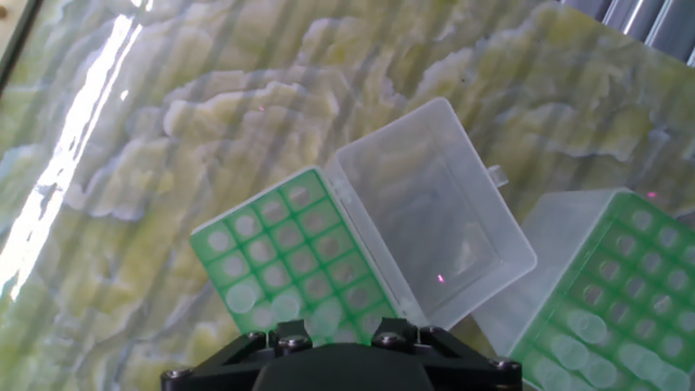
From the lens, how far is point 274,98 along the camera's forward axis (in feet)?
1.342

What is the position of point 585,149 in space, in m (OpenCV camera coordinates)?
(0.193, -0.034, 0.404)

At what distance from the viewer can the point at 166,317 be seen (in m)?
0.413

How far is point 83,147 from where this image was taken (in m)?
0.413

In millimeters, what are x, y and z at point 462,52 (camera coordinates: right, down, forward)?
(92, -114, 405)

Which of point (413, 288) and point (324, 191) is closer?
point (324, 191)

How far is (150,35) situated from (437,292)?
1.048 ft

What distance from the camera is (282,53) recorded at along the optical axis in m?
0.409

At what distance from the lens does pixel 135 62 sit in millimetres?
411

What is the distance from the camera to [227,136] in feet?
1.345

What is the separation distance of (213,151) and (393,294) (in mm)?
212

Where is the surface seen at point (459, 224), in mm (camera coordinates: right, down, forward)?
(90, 27, 404)

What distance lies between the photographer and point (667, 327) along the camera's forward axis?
27.3 centimetres

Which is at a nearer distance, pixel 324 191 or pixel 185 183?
pixel 324 191

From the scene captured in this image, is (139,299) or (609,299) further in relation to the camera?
(139,299)

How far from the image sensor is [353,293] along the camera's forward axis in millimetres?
278

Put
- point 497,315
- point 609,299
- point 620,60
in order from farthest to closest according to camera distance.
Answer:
point 620,60 > point 497,315 > point 609,299

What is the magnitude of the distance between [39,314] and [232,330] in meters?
0.164

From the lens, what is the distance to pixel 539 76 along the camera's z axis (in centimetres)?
40.4

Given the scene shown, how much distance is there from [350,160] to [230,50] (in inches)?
5.32

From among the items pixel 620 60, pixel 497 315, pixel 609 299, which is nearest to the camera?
pixel 609 299

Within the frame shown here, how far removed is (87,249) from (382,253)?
271 millimetres

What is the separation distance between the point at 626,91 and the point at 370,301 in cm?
28.6
